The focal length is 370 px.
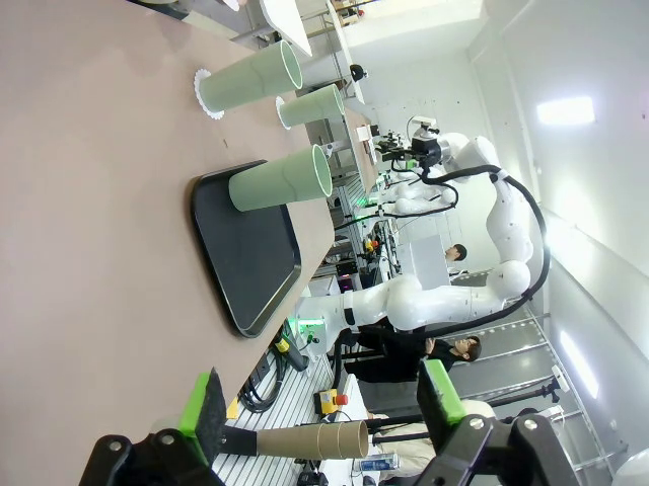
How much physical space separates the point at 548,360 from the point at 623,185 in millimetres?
2221

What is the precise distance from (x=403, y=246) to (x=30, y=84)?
103.33 inches

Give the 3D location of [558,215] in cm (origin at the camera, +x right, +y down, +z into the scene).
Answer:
(242.4, -32.4, 321.6)

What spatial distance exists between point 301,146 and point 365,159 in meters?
1.563

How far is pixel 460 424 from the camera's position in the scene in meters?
0.085

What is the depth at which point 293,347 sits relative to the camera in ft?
3.156

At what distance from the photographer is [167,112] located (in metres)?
0.467

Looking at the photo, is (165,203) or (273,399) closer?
(165,203)

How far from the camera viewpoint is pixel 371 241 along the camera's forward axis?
2.676 metres

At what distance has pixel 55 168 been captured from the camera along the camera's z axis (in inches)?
10.98

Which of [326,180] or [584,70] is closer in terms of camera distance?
[326,180]

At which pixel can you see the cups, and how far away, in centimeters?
(279,179), 56.1 centimeters

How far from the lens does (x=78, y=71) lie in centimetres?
31.0

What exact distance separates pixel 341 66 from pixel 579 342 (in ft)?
12.810

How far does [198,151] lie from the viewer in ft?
1.741

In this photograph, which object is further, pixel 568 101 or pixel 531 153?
pixel 531 153

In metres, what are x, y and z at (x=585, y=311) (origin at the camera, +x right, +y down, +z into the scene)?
(2.560, 0.626, 2.878)

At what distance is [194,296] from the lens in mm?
462
